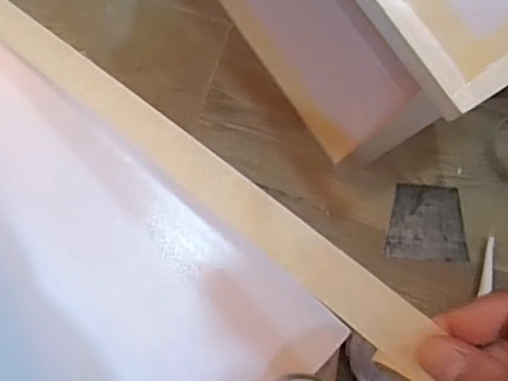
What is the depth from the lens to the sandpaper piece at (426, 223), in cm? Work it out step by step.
Edges: (384, 248), (468, 248)
Actual size parallel to the image plane ≈ 11.0 cm
Size in pixels = 468 - 384 = 84 px
Focal length ≈ 540 px
Depth = focal length · actual size / size in pixels = 540 · 11.0 / 84 = 70.7 cm
